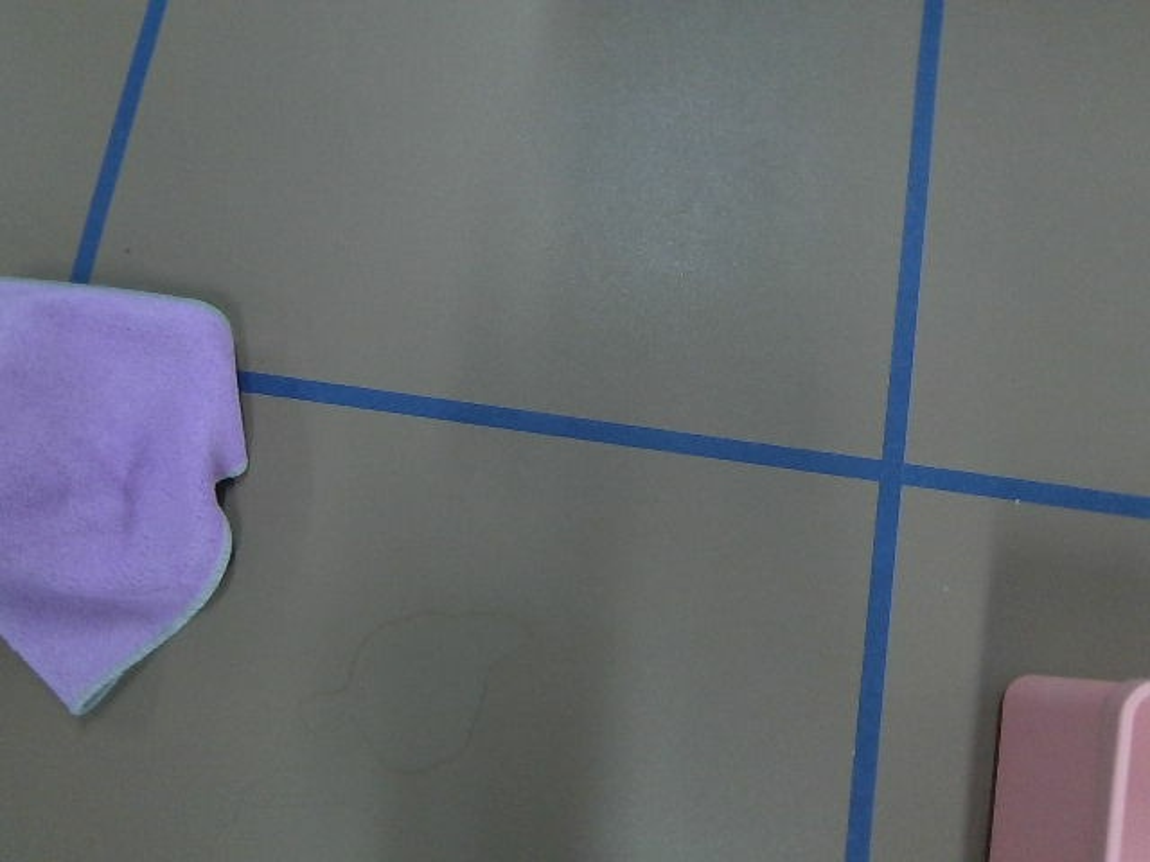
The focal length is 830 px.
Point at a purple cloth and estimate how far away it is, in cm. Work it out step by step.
Location: (121, 430)
Opposite edges: (123, 291), (123, 672)
Apparent span = 672 - 291 = 381 px
Actual span ≈ 16.9 cm
Depth = focal length · actual span / apparent span = 830 · 16.9 / 381 = 36.8 cm
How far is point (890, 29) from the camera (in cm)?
41.6
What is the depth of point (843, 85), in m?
0.411
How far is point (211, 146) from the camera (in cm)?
41.9
